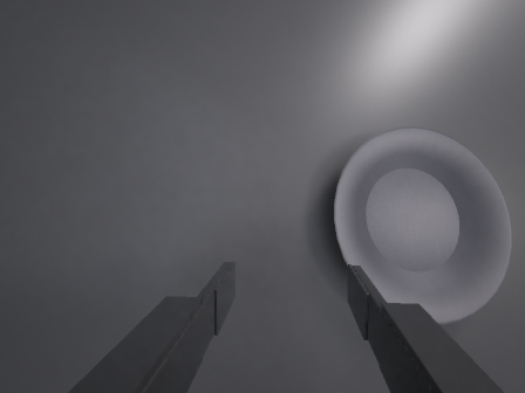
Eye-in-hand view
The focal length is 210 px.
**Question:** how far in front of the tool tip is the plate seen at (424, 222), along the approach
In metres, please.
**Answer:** 0.102m or so.

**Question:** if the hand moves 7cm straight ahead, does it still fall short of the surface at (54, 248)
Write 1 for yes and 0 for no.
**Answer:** 0

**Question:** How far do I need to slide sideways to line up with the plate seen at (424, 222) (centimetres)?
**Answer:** Roughly 14.5cm right for the plate seen at (424, 222).

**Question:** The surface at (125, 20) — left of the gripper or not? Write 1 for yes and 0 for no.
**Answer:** 1

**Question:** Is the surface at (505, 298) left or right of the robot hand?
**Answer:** Right!

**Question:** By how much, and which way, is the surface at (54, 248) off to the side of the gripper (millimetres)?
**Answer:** Estimate: 203mm left.

